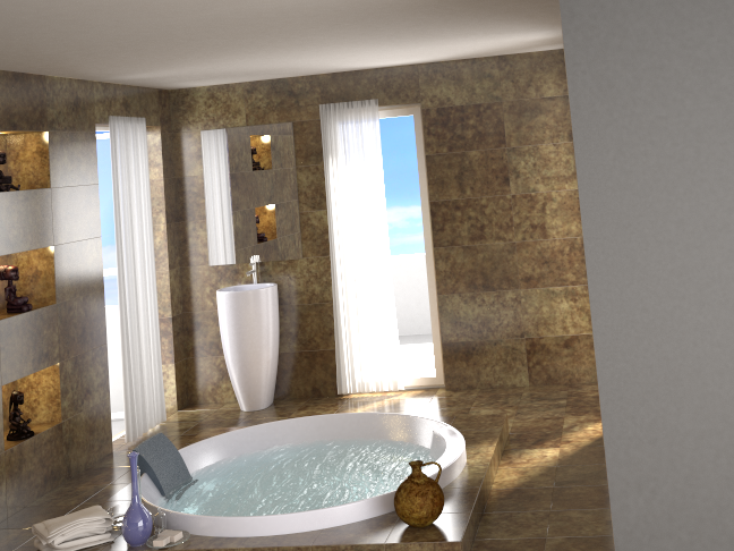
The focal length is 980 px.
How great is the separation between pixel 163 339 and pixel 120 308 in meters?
0.95

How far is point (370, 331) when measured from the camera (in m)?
7.81

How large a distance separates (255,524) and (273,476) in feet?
3.29

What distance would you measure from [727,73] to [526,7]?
1703 mm

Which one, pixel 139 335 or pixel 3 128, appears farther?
pixel 139 335

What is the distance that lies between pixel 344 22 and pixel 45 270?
2688mm

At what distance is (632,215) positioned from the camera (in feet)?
11.7

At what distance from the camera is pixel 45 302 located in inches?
254

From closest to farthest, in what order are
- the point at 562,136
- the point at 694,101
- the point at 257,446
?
the point at 694,101
the point at 257,446
the point at 562,136

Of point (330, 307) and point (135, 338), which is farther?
point (330, 307)

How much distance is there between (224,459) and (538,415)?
6.71ft

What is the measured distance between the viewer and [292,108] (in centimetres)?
778

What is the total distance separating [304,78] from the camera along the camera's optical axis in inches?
304

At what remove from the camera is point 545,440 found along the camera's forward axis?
20.5 feet

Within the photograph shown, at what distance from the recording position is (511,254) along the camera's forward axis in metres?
7.51

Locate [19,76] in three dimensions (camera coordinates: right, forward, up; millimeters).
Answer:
(-2108, 6017, 1204)

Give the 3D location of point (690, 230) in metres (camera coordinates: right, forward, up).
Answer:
(1.17, 3.52, 0.15)

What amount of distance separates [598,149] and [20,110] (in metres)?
3.89

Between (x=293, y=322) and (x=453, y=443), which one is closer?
(x=453, y=443)

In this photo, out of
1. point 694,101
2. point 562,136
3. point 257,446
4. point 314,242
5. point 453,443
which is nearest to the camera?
point 694,101

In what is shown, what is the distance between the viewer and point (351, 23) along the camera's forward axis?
501 centimetres

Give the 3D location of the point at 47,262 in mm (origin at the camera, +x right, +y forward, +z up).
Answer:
(-1989, 6425, 105)

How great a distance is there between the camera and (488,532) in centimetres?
493
